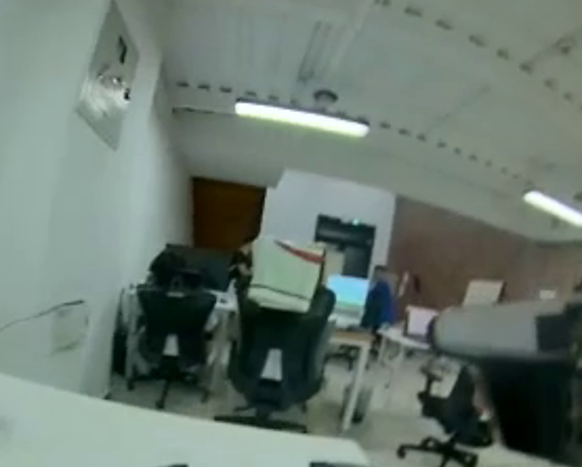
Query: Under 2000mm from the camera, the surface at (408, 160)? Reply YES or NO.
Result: NO
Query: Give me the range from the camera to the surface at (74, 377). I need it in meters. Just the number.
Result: 1.183
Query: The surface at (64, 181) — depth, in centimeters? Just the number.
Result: 104.9
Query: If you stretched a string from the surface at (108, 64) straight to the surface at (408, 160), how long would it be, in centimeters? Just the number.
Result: 341.6
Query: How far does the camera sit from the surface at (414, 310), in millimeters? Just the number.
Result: 2607
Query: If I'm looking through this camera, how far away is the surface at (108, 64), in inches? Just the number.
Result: 49.3
